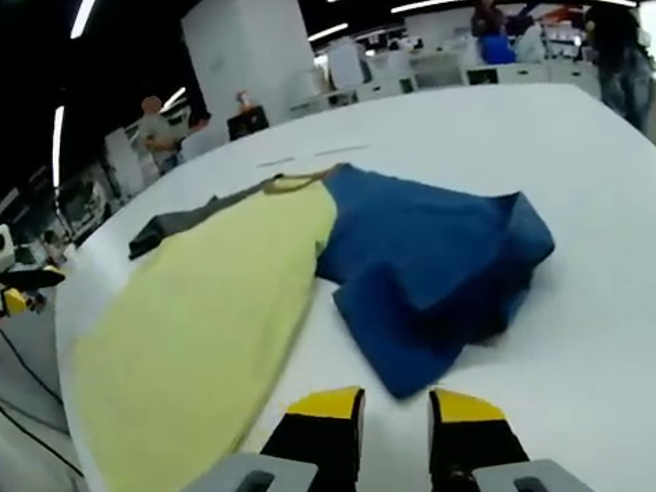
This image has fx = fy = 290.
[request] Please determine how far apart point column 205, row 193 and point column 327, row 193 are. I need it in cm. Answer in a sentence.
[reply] From point column 205, row 193 to point column 327, row 193 it is 40.1cm.
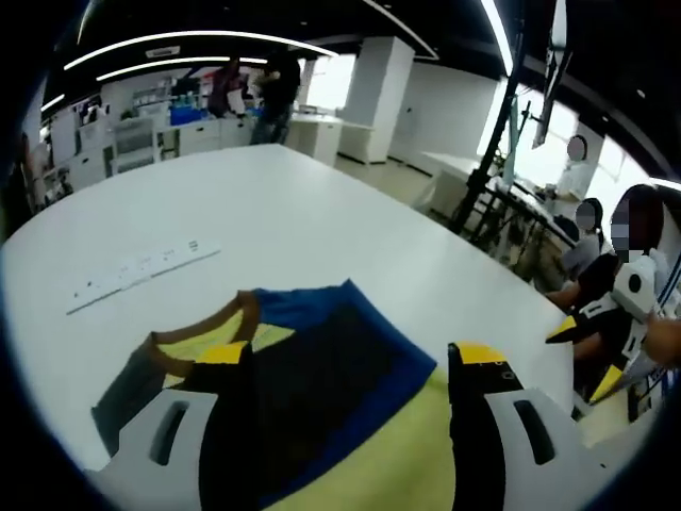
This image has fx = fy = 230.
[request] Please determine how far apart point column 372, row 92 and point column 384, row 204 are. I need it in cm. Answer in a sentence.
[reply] From point column 372, row 92 to point column 384, row 204 it is 366.4cm.
